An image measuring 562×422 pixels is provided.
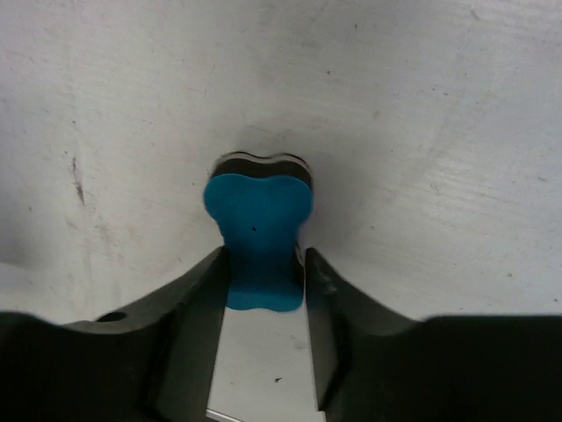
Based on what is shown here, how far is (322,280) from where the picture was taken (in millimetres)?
104

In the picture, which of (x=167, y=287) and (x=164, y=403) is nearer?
(x=164, y=403)

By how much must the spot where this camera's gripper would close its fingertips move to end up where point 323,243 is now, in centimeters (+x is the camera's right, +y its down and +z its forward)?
(2.7, -0.3, 1.6)

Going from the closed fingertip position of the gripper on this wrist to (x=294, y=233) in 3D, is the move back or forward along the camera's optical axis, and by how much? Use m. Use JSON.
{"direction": "back", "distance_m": 0.019}

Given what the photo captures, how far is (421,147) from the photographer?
0.134 m

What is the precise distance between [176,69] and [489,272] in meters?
0.162

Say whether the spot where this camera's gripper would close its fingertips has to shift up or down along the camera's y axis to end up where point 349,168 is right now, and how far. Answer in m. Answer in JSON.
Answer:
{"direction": "up", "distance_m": 0.037}

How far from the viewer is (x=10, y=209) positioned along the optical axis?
20.5 cm

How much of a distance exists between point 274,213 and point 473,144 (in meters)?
0.080

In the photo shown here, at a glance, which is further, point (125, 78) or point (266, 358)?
point (266, 358)

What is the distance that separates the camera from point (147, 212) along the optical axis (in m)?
0.181

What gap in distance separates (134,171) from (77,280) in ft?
0.333

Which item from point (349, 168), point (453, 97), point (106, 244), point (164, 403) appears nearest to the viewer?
point (164, 403)

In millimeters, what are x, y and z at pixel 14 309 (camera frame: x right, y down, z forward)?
(-202, 70, 257)

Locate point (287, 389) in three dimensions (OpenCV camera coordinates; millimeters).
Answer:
(4, 114, 225)

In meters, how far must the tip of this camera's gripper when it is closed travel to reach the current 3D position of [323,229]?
0.031

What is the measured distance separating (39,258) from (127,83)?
0.144 m

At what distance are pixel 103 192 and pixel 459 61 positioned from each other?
0.174 metres

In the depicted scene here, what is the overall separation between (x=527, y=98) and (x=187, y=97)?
0.423 ft

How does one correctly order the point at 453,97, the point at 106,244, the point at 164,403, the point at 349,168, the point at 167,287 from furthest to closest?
the point at 106,244 > the point at 349,168 > the point at 453,97 > the point at 167,287 > the point at 164,403

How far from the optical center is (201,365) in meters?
0.095

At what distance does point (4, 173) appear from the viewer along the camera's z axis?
0.192 m

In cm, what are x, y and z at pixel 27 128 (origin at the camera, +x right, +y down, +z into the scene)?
(-12.9, -4.5, 17.3)

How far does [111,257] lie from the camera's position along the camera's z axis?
0.204 meters

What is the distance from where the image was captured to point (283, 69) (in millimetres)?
132

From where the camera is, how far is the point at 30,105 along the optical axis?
167 millimetres

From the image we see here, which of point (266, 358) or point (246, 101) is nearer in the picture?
point (246, 101)
